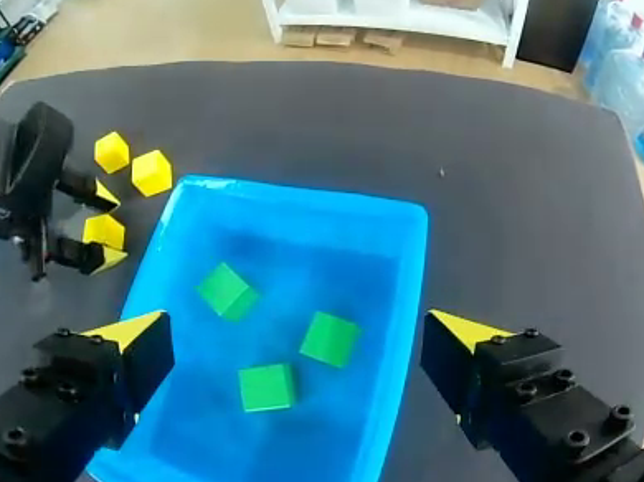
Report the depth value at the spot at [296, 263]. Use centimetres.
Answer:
27.2
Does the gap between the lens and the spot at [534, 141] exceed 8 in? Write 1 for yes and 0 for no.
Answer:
1
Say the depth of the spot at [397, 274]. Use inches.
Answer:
10.2
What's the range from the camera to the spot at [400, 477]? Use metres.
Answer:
0.203
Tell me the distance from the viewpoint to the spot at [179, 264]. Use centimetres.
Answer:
24.4
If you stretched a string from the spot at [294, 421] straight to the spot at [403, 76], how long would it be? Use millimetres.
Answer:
341
